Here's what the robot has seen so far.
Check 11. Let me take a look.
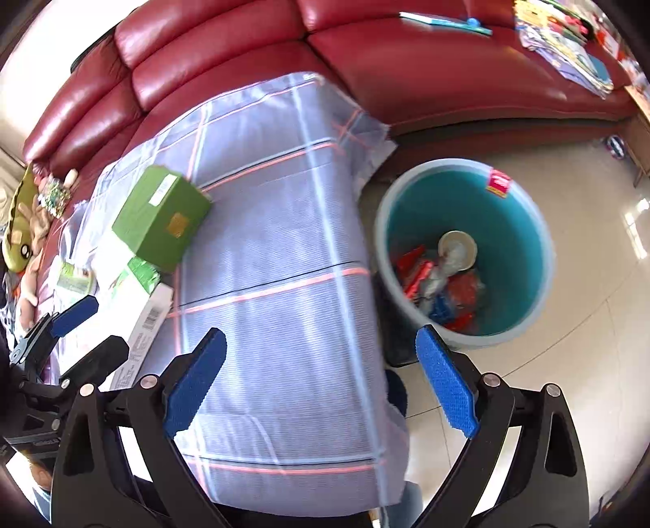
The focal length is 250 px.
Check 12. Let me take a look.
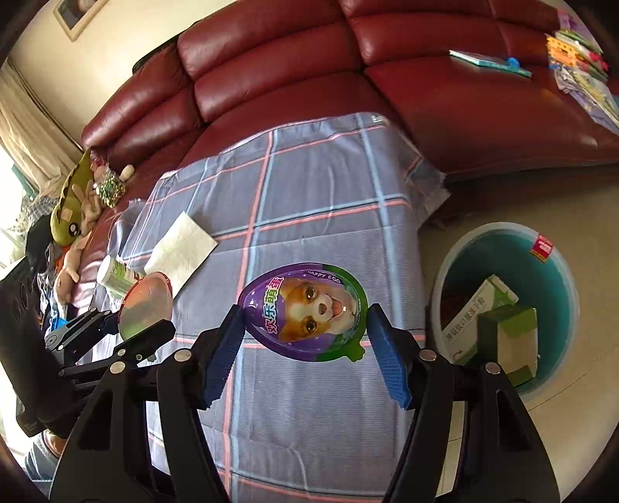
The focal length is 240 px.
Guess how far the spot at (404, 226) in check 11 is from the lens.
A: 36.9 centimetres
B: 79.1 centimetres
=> A
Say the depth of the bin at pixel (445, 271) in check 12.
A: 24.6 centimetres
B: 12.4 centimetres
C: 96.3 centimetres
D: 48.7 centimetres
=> A
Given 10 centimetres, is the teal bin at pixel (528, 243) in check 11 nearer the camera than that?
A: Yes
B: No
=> B
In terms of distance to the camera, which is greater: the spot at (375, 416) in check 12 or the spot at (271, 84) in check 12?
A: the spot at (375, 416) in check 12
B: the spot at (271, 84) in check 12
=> B
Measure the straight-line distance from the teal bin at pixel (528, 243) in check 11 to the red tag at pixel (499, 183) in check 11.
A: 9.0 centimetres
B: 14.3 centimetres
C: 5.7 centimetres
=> A
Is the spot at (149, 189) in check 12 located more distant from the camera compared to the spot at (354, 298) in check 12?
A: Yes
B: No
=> A
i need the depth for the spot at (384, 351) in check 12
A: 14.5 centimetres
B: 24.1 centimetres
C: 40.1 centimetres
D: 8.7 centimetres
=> D
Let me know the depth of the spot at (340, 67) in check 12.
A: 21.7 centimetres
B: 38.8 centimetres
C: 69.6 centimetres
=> C
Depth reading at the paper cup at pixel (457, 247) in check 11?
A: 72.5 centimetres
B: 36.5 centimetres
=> B
